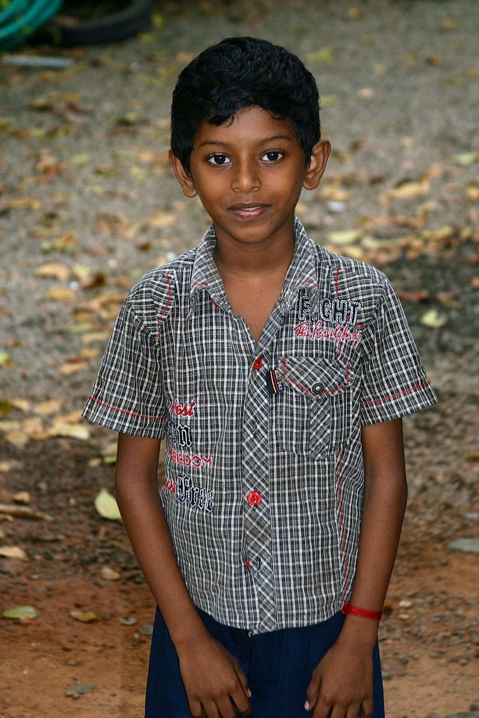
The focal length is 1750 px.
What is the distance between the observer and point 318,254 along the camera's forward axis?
3398 millimetres

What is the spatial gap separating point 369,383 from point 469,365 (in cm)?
511

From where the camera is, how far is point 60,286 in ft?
33.6

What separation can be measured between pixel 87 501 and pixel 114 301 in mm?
2962

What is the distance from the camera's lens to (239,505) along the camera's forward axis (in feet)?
10.5

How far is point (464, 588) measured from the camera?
233 inches

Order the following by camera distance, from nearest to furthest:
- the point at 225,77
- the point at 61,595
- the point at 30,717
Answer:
the point at 225,77 → the point at 30,717 → the point at 61,595

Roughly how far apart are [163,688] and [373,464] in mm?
591

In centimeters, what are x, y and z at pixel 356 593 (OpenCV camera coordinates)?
(22, 44, 330)

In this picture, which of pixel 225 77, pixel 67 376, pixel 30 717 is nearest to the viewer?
pixel 225 77

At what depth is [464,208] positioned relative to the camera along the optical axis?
37.0 ft

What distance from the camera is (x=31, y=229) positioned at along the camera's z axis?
38.0 ft

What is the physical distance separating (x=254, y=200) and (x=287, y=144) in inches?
5.0

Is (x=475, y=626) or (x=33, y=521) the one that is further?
(x=33, y=521)

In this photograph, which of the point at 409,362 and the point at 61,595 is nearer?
the point at 409,362

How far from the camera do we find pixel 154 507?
3.34 m

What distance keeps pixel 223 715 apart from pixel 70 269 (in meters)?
7.53

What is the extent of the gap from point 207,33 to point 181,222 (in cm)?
752

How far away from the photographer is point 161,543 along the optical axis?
130 inches

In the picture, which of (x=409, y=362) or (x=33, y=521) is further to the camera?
(x=33, y=521)

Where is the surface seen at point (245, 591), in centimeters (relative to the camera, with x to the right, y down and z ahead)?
(1, 43, 321)

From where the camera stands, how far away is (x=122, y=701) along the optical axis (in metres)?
5.07

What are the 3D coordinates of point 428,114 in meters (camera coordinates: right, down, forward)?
(1.56, -2.02, 14.42)
